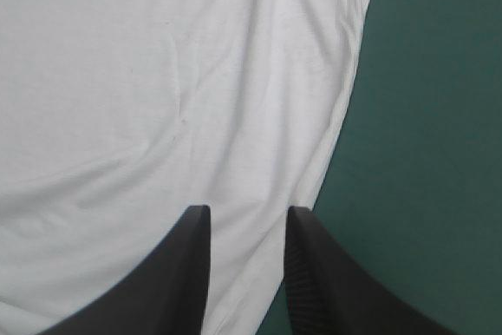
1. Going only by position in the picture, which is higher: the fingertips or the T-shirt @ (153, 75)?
the T-shirt @ (153, 75)
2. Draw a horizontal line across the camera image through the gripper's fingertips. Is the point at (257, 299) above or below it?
below
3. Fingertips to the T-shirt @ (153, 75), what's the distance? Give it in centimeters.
25.8 cm
